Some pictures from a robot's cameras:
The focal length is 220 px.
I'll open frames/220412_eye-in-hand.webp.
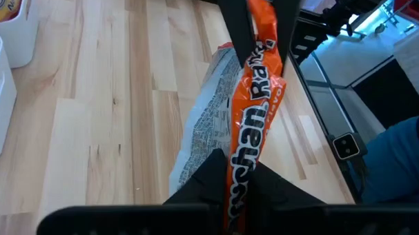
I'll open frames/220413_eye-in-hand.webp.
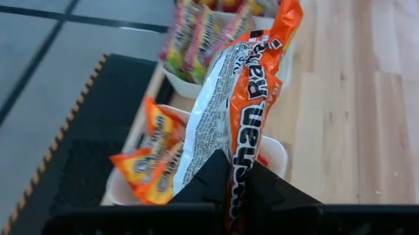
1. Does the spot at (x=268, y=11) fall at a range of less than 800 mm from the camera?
yep
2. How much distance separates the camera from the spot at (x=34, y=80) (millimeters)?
1444 mm
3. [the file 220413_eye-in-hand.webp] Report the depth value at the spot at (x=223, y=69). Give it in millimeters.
119 mm
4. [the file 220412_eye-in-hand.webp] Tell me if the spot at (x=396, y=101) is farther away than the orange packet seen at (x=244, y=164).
yep
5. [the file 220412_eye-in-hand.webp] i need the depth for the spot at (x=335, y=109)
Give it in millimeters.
2265 mm
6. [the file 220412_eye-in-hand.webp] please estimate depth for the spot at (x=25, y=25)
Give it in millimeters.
284 mm
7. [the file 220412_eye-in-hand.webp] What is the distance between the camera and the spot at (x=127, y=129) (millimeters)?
325 mm
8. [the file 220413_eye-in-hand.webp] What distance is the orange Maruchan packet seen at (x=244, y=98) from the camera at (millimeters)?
87 mm
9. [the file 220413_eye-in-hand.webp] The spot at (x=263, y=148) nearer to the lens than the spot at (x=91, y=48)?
yep
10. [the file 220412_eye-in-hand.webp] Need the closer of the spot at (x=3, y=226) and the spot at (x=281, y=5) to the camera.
the spot at (x=281, y=5)
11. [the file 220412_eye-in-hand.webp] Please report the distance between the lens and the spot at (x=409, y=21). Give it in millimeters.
2952 mm
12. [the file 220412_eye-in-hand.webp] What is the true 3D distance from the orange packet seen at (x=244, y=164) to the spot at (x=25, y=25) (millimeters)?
348 mm
